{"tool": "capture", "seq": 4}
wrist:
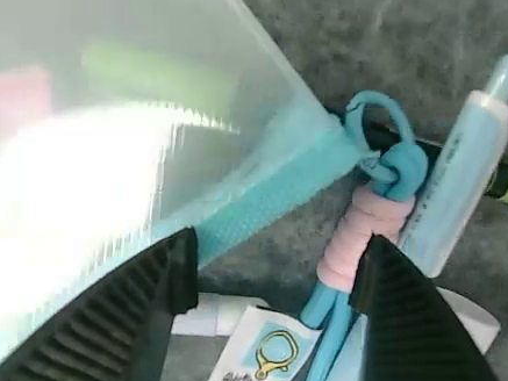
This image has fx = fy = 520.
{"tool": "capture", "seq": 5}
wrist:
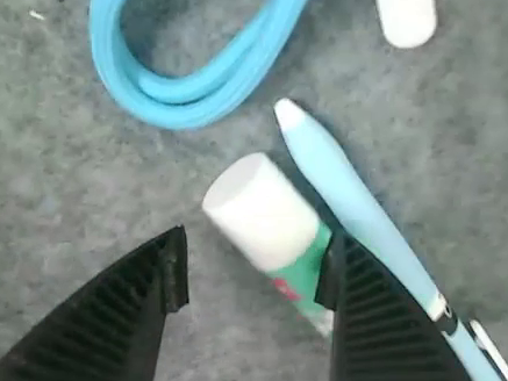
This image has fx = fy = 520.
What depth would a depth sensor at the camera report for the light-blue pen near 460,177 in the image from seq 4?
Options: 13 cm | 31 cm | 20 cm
13 cm
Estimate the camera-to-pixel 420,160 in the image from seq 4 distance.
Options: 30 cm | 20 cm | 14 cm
14 cm
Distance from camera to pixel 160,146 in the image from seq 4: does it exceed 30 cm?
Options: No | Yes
No
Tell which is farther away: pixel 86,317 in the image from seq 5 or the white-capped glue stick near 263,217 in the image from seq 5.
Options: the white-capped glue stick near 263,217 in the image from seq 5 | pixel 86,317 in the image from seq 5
the white-capped glue stick near 263,217 in the image from seq 5
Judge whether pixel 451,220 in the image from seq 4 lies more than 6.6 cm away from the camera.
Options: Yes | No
Yes
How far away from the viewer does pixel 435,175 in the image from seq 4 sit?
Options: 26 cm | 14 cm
14 cm
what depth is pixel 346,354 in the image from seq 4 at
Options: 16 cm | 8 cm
16 cm
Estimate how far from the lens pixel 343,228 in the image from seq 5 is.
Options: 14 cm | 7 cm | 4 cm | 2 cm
14 cm
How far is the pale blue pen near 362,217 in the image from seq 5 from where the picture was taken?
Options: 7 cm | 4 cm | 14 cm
14 cm
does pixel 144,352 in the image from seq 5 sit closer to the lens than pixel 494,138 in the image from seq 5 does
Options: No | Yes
Yes
